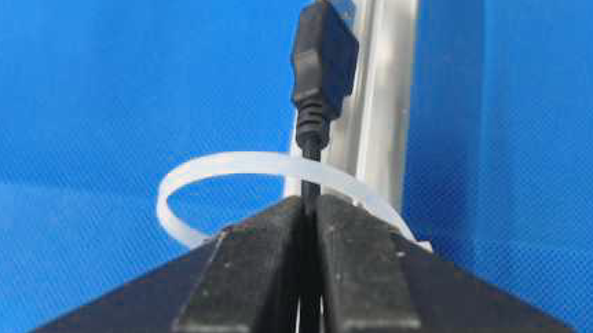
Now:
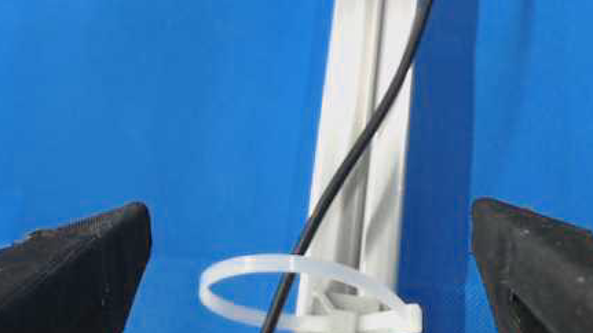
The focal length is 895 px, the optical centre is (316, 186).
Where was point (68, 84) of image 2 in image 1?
out of view
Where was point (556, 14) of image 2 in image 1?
out of view
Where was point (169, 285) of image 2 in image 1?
[116, 228]
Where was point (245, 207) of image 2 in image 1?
[212, 140]
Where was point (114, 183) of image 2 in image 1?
[55, 108]
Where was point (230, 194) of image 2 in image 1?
[194, 126]
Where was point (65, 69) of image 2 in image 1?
out of view
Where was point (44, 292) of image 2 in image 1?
on the gripper
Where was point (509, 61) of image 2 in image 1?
out of view
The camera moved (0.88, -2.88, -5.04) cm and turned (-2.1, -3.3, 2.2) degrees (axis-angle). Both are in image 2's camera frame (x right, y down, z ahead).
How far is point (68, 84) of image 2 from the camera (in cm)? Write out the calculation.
Match in image 1: out of view, so can't triangulate
Estimated depth ~ 33.7 cm
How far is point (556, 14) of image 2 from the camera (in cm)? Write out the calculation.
Match in image 1: out of view, so can't triangulate
Estimated depth ~ 33.4 cm
